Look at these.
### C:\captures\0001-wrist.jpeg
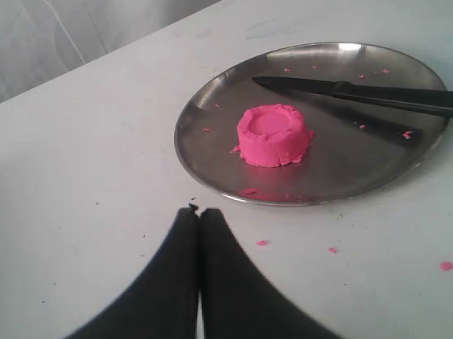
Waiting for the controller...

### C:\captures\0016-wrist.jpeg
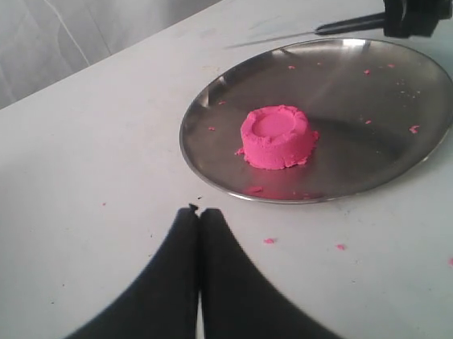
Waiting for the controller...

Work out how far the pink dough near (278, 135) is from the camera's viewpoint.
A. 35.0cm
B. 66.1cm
A.
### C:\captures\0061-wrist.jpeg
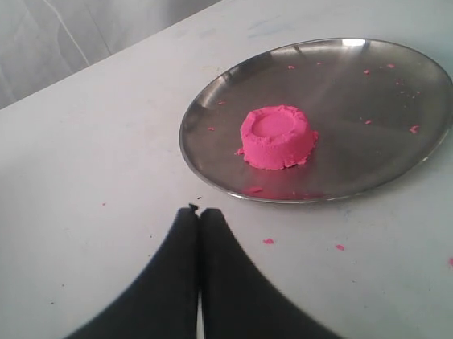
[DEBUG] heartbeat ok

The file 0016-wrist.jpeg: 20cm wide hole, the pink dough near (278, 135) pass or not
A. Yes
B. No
A.
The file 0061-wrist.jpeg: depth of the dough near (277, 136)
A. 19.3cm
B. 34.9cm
B.
